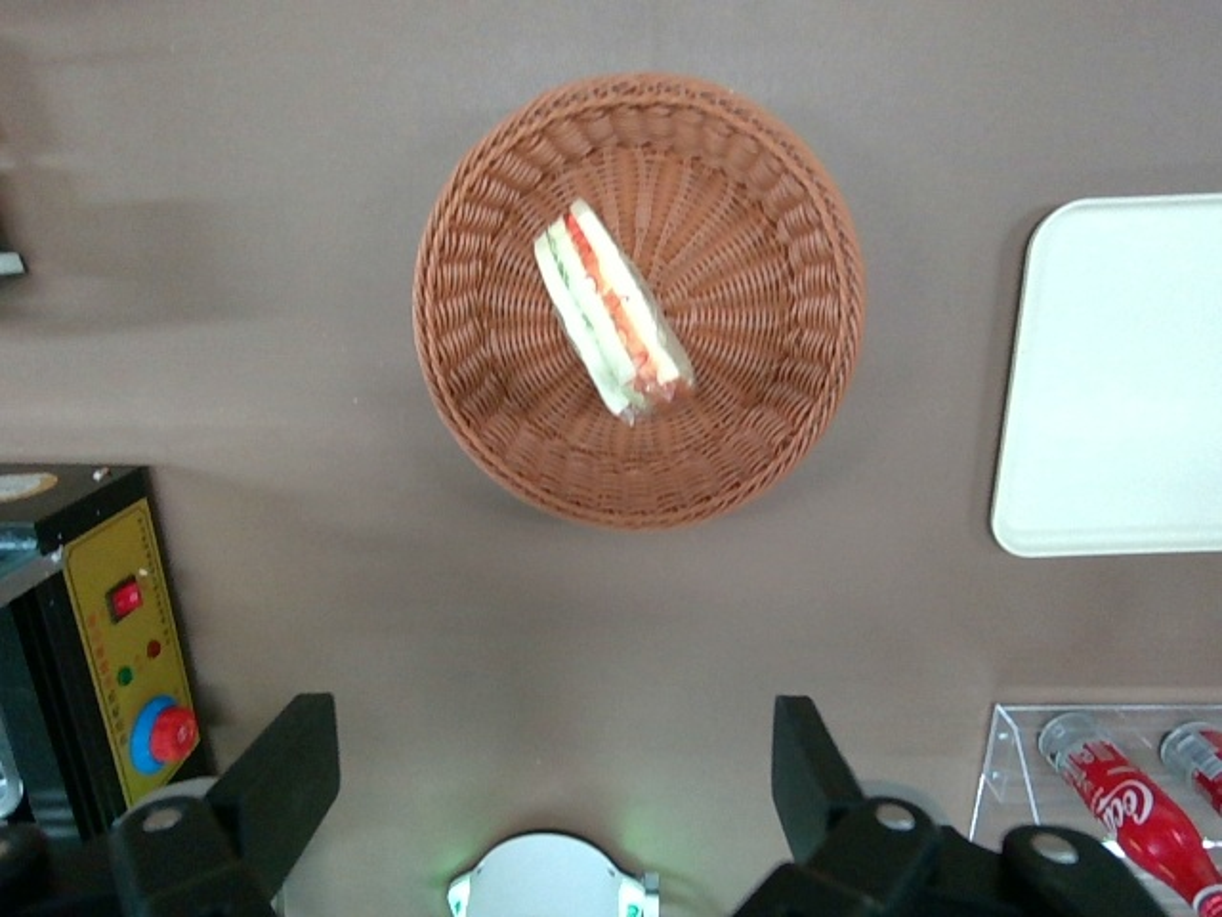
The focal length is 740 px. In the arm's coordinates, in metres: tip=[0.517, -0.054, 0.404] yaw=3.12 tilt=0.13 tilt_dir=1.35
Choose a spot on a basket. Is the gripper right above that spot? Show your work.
Basket: at (707, 190)
Going straight down, the gripper lands at: (610, 379)
Gap right in the picture ≈ 0.066 m
Gap up in the picture ≈ 0.131 m
Picture right, in the arm's axes = (cos(yaw), sin(yaw)) = (cos(3.12), sin(3.12)) = (-1.000, 0.022)
Picture up, in the arm's axes = (-sin(yaw), cos(yaw)) = (-0.022, -1.000)
Move = gap right × picture right + gap up × picture up = 0.066 × (-1.000, 0.022) + 0.131 × (-0.022, -1.000) = (-0.069, -0.130) m
Goal = tip + move = (0.517, -0.054) + (-0.069, -0.130) = (0.448, -0.184) m
Length of the move = √((-0.069)² + (-0.130)²) = 0.147 m
Lined up (within 0.02 m)? 0.147 ≥ 0.02, so no
